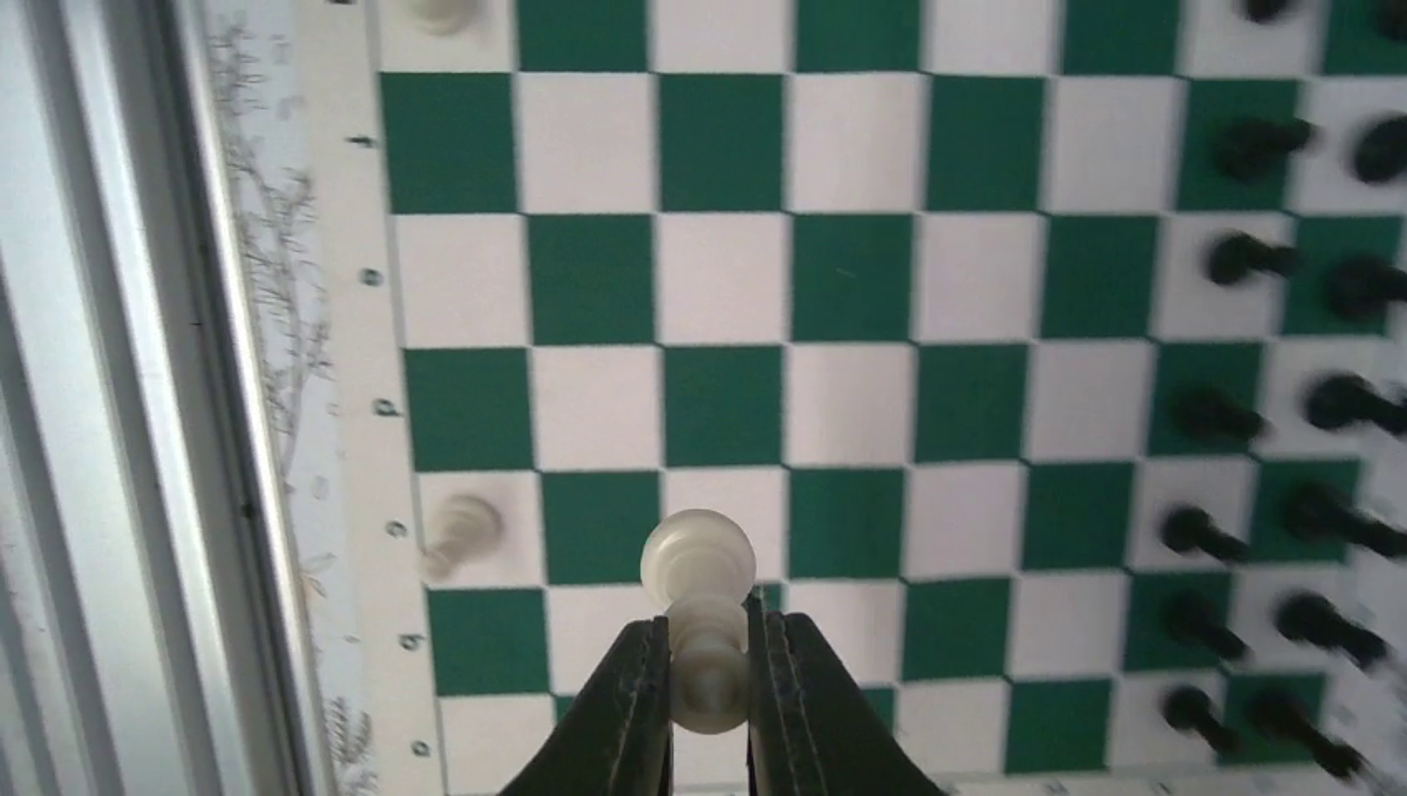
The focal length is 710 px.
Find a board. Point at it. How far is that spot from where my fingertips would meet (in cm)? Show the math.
Where the fingertips would meet: at (720, 657), depth: about 9.5 cm
Board: at (764, 247), depth: about 20.2 cm
Forward = object depth - fingertip depth = 20.2 - 9.5 = 10.7 cm
Right of the fingertips: about 1.4 cm
Down from the fingertips: about -7.8 cm
Total distance = sqrt(forward^2 + right^2 + down^2) = sqrt(10.7^2 + 1.4^2 + (-7.8)^2) = 13.3 cm
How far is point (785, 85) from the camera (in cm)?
19.4
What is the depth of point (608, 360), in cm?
20.7
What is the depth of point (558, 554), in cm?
21.8
